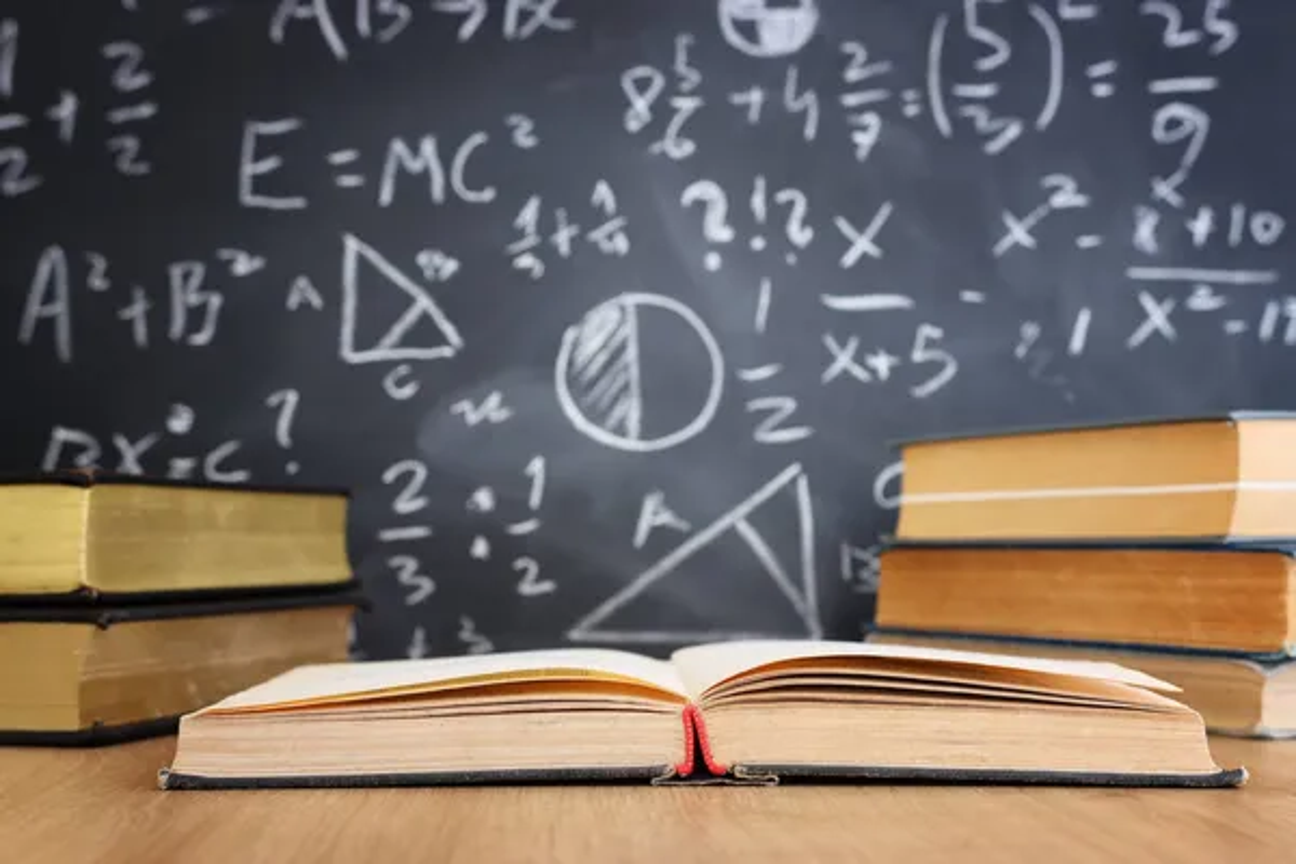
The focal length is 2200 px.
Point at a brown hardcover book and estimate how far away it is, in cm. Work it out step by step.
Pixel: (705, 720)
Opposite edges: (186, 720), (1197, 720)
Size in the image = 1197 - 186 = 1011 px
Real size ≈ 28.5 cm
Distance = focal length * real size / size in the image = 2200 * 28.5 / 1011 = 62.0 cm
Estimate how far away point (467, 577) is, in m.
0.89
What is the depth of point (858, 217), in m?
0.90
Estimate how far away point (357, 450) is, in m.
0.89
